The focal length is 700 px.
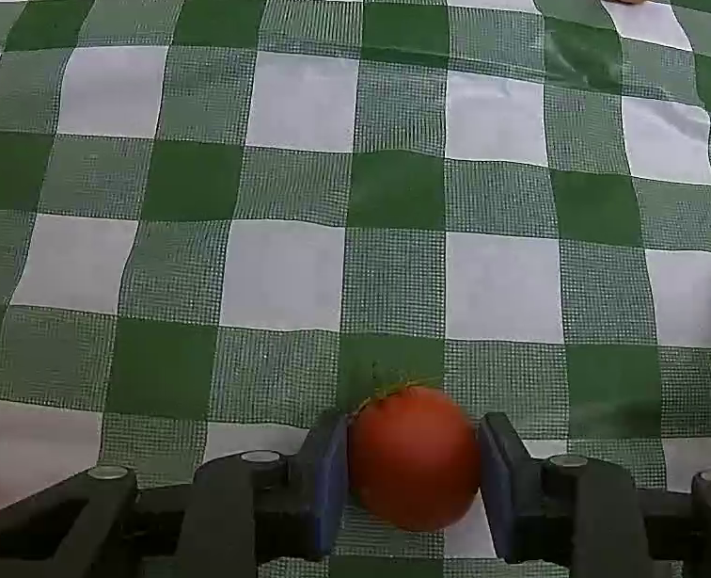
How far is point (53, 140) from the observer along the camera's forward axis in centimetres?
19.8

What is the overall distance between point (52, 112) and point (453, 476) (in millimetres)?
161

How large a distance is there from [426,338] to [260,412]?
0.047 metres

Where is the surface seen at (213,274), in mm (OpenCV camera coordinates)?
(-38, -4, 186)

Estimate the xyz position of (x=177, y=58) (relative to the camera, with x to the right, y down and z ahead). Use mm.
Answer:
(-58, -72, 210)

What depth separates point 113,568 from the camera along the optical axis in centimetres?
7.9

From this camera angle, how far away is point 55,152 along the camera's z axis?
0.197 m

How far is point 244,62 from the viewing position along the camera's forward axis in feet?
0.692

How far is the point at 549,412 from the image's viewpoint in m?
0.176

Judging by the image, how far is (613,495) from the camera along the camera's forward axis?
0.288 ft

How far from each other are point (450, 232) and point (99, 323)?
10.0 cm

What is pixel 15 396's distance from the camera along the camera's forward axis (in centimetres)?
16.9

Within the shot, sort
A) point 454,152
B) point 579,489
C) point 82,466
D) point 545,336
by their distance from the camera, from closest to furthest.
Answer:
1. point 579,489
2. point 82,466
3. point 545,336
4. point 454,152

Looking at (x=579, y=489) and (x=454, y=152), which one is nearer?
(x=579, y=489)

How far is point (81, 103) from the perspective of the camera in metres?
0.202

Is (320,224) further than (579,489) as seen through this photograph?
Yes

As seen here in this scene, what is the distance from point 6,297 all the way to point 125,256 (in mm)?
37
